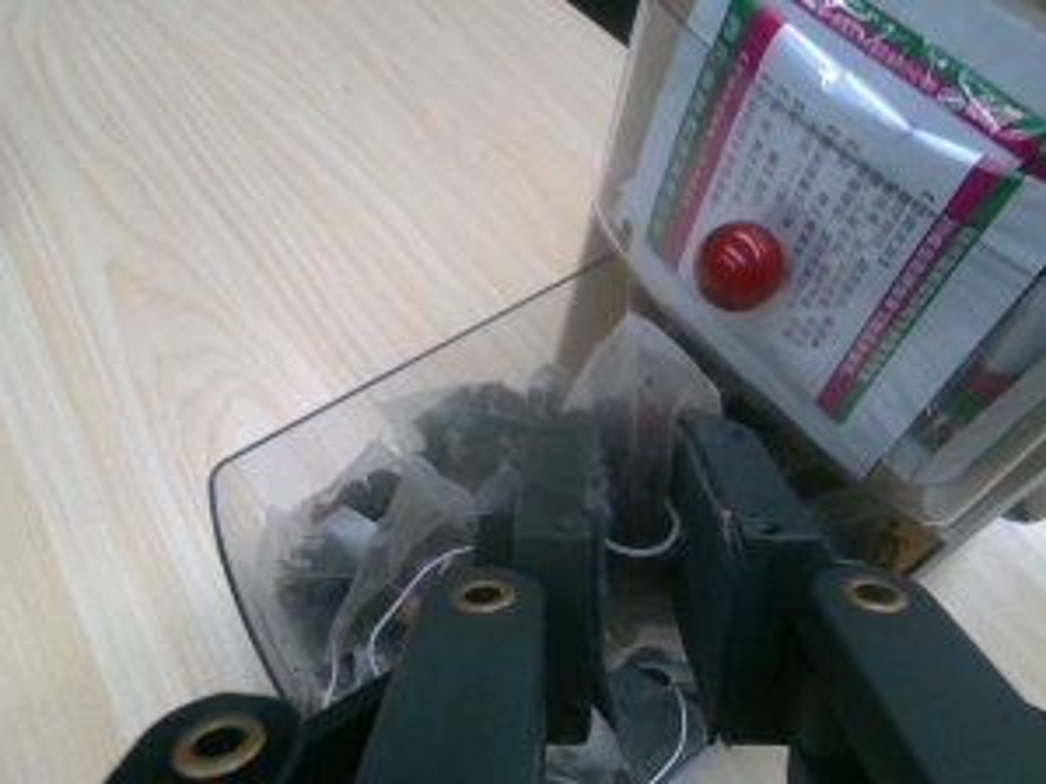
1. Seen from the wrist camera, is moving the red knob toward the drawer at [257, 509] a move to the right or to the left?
Left
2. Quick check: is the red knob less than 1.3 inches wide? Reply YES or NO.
YES
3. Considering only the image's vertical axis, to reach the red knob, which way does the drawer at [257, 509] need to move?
Up
